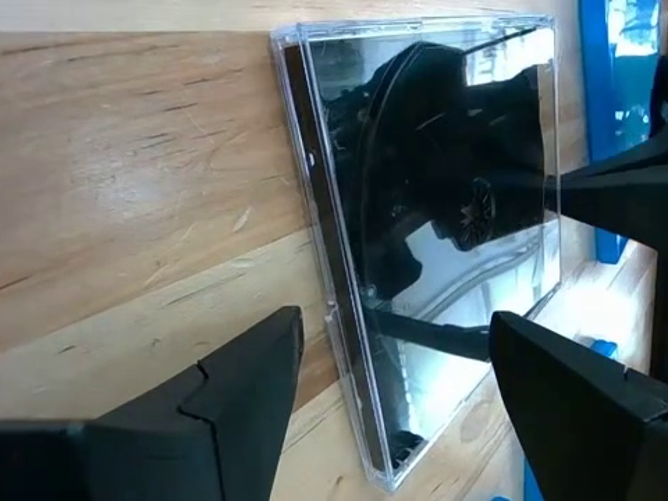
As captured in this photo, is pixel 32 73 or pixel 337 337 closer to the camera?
pixel 32 73

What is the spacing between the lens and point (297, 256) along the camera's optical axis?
112 mm

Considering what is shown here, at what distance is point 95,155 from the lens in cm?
8.2

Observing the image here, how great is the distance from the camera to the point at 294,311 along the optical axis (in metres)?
0.10

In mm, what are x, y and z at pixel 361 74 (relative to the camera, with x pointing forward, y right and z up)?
(119, 7, 47)

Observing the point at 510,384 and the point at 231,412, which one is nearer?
the point at 231,412

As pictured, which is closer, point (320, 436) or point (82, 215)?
point (82, 215)

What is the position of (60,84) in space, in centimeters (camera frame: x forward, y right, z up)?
(7.8, -4.6, 2.8)

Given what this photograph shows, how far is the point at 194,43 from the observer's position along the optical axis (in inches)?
3.59

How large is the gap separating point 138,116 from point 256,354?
49mm

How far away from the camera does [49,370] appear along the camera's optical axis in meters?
0.08

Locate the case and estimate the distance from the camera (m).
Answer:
(443, 224), 0.150 m

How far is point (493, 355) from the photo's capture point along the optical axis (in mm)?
103

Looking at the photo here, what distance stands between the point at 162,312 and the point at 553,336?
78 mm

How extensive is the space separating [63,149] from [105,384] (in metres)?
0.04

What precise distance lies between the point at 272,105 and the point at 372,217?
41 millimetres

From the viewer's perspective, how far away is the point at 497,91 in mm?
171

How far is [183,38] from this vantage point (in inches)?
3.55
